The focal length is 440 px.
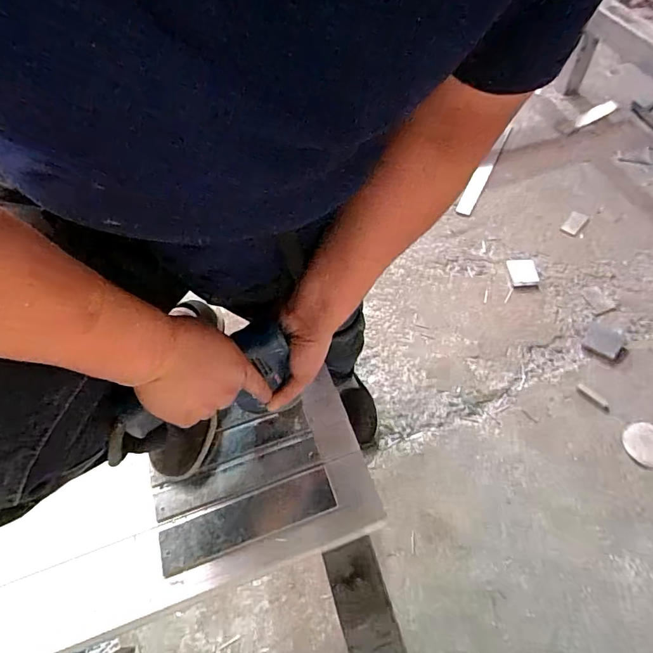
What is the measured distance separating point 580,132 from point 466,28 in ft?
5.983

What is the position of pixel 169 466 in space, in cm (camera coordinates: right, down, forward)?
(-22.5, 20.1, 62.6)

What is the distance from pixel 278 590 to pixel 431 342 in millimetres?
792

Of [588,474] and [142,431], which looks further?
[588,474]

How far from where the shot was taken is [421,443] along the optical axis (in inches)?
47.36

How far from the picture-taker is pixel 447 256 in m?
1.501

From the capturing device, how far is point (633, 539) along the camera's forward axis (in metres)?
1.043

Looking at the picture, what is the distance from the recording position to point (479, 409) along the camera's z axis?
3.982ft

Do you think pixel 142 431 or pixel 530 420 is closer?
pixel 142 431

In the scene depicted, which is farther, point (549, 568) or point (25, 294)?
point (549, 568)

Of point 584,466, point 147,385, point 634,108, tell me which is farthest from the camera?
point 634,108

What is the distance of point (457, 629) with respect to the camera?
98.5 cm

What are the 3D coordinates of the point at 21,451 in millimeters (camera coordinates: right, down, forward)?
(-213, 87, 306)

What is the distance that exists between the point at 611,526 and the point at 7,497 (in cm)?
127.1

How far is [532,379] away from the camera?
124.5 cm

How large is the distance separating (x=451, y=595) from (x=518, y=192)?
137.9 centimetres

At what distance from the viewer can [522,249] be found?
58.03 inches

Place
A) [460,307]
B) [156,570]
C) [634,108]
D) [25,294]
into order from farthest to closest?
[634,108], [460,307], [156,570], [25,294]

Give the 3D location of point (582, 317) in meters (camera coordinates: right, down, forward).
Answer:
(0.759, -0.027, 1.294)

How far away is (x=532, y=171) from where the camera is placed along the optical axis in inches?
67.50

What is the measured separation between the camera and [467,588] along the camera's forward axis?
1.030 m

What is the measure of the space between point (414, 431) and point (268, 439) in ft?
2.136

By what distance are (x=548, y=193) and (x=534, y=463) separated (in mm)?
1001
